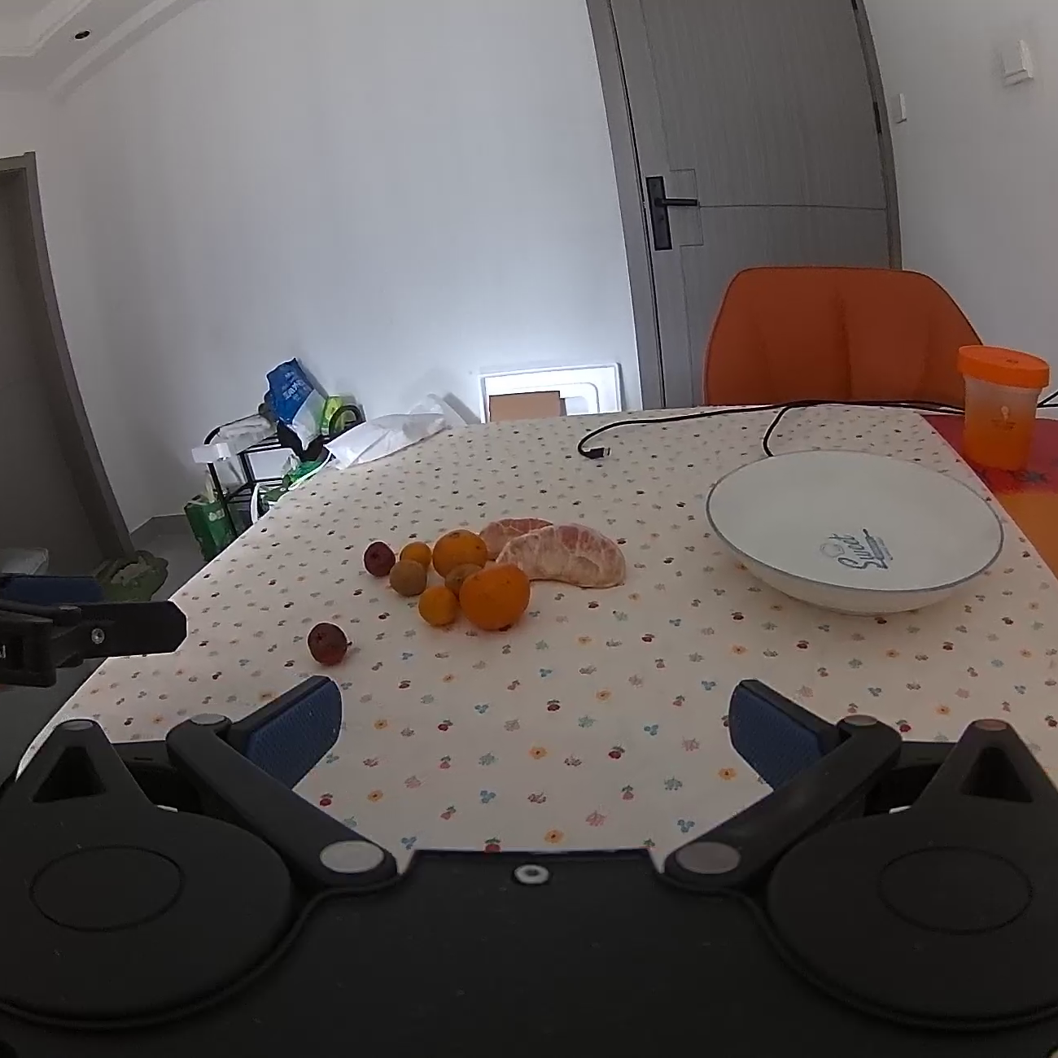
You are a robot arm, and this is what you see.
Side to side, the width of the small orange seen at (495, 596) is about 4.3cm.
The camera is separated from the orange-lidded cup seen at (1005, 380) by 42.2cm.
The small orange seen at (495, 596) and the large orange seen at (458, 548) differ in depth, and the closer of them is the small orange.
The distance from the camera to the white bowl seen at (842, 531) is 40.3cm.
